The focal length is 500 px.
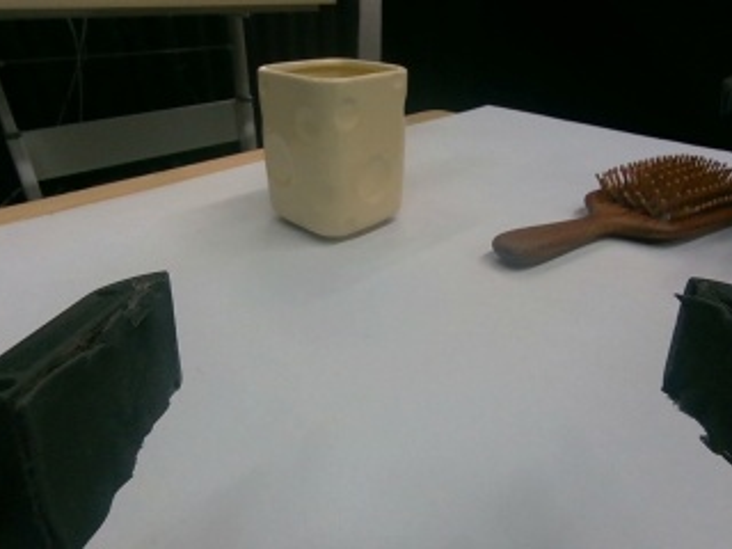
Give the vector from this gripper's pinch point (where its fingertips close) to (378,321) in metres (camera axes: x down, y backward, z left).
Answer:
(0.018, -0.160, 0.005)

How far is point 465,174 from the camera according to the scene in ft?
1.588

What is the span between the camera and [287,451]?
0.197m

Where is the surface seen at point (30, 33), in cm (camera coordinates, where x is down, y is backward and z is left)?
(-74.3, -153.5, 103.0)

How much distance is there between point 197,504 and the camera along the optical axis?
6.96 inches

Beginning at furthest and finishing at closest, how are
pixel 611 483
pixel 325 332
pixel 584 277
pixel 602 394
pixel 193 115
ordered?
pixel 193 115, pixel 584 277, pixel 325 332, pixel 602 394, pixel 611 483

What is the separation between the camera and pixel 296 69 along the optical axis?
14.15 inches

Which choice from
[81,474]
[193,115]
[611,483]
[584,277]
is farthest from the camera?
[193,115]

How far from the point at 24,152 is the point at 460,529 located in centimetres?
170.0

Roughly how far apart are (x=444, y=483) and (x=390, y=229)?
22.0 cm

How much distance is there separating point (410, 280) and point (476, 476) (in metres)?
0.146

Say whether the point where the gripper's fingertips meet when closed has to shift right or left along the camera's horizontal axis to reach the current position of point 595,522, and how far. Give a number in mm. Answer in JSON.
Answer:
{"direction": "right", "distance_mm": 69}

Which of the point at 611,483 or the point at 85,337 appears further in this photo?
the point at 611,483

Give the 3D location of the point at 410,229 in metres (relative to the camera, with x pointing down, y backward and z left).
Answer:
(-0.034, -0.374, -0.034)

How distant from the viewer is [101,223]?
15.07 inches

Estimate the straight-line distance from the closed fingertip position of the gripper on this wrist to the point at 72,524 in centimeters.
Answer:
7.4

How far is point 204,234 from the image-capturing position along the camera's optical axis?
0.366m

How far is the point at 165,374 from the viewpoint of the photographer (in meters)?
0.085

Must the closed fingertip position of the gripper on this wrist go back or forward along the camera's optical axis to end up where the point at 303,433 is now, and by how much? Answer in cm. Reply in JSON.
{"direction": "forward", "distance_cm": 9.1}

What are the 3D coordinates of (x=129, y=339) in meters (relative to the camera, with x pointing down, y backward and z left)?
(0.010, -0.075, 0.035)

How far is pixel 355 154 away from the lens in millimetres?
325

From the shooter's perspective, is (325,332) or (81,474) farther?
(325,332)

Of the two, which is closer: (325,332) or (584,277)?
(325,332)

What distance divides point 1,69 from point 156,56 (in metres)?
0.470

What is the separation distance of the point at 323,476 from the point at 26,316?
0.648ft

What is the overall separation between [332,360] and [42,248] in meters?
0.236

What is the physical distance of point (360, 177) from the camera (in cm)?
33.7
